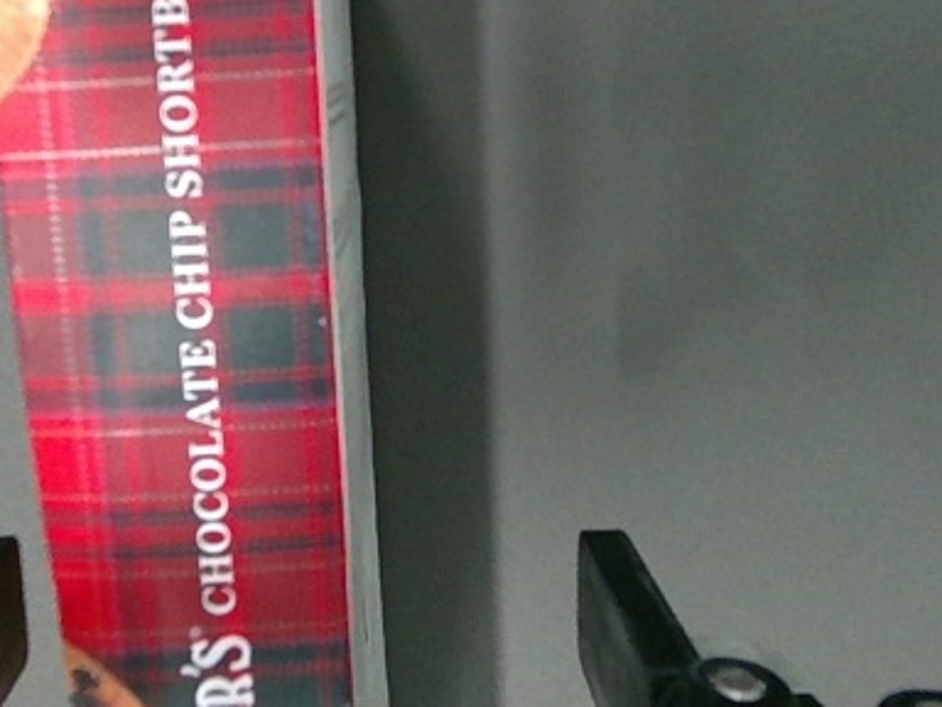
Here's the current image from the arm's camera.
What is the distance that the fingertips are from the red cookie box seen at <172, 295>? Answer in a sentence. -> The red cookie box seen at <172, 295> is located 6.7 centimetres from the end effector's fingertips.
